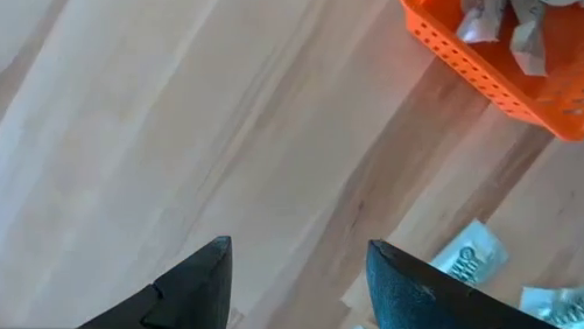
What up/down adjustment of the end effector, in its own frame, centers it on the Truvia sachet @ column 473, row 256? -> 6.5cm down
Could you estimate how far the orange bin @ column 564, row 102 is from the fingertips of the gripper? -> approx. 18.8cm
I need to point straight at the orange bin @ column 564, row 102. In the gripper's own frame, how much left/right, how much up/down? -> 14.9cm right, 3.3cm up
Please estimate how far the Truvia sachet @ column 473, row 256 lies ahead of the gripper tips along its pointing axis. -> approx. 11.7cm
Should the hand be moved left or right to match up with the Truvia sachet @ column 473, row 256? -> right
